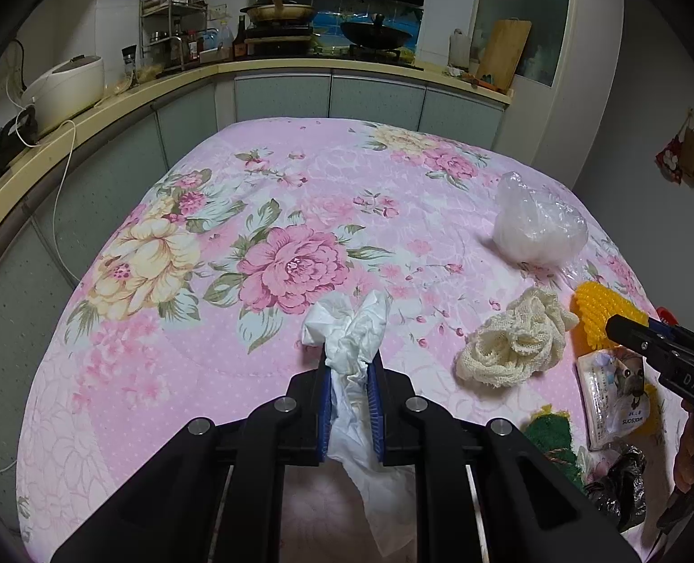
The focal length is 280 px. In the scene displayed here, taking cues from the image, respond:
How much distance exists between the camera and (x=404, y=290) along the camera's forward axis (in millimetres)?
181

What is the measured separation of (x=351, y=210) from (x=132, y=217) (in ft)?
0.70

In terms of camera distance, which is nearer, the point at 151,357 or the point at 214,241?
the point at 151,357

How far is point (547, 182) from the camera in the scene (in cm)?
38.5

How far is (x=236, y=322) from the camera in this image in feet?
0.50

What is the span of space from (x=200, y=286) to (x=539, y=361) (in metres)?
0.21

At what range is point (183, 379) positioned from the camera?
0.12 meters

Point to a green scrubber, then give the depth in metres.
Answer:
(549,440), 0.090 metres

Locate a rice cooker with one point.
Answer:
(64,90)

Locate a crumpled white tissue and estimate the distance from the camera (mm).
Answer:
(347, 328), 118 mm

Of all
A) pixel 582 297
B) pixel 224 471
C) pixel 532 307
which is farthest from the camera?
pixel 582 297

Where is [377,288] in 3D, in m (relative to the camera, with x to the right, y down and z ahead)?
(0.020, 0.004, 0.180)

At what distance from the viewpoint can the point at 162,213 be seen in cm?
20.9

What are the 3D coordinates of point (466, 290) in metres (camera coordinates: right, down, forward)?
(0.085, 0.006, 0.186)

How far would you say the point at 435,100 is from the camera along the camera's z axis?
2.887 feet

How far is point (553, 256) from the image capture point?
191 mm

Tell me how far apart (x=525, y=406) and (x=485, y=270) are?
11.2 centimetres

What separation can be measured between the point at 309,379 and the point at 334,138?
326mm

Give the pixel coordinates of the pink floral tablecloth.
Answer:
(212, 346)

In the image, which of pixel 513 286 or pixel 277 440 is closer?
pixel 277 440

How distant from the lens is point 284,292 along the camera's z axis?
0.17m
